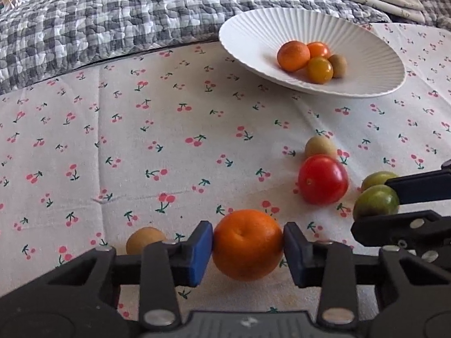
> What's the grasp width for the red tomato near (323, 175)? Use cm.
Approximately 3.7 cm
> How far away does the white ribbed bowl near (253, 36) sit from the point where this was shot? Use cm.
Approximately 35.1 cm
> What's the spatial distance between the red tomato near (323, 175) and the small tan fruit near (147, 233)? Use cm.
Approximately 12.5 cm
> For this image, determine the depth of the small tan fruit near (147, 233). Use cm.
Approximately 17.9 cm
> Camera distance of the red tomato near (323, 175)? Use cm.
Approximately 20.8 cm
